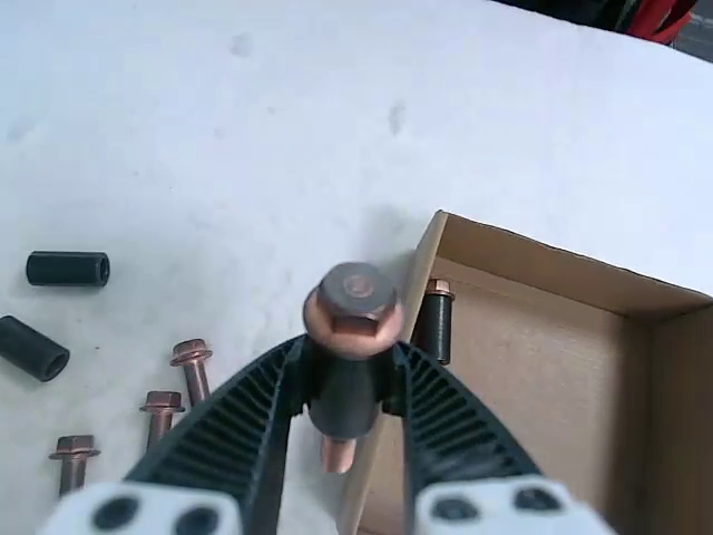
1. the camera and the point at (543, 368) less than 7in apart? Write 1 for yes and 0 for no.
0
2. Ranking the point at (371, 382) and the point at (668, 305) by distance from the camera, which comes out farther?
point at (668, 305)
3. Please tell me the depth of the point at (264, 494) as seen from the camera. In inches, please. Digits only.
3
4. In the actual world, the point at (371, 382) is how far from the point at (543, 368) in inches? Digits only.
7
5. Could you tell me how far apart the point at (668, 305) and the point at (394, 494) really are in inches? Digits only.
7
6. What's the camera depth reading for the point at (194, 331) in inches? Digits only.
10
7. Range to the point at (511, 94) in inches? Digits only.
13
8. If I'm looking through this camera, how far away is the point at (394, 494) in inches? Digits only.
10
